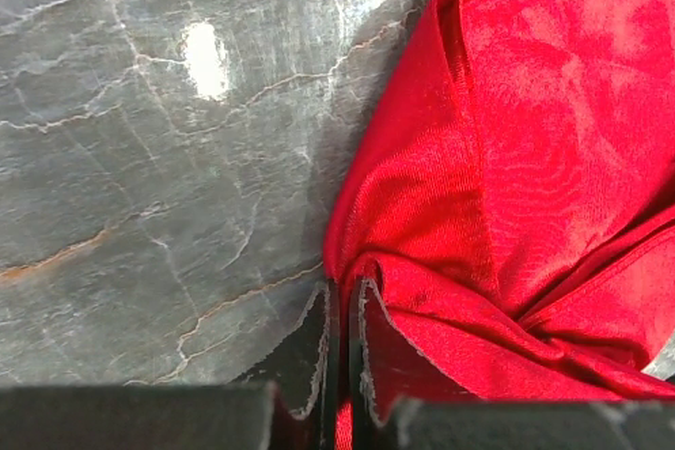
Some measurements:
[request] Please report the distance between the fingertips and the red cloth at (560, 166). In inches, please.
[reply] 3.6 inches
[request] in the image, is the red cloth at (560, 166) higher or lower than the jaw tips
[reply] higher
